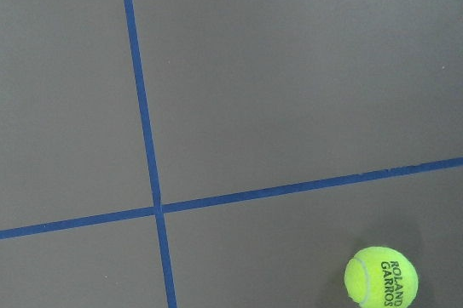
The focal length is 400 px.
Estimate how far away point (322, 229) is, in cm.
45.2
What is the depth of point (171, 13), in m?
0.478
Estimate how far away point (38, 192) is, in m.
0.462
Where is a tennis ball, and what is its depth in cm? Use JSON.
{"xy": [380, 278], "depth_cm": 38.3}
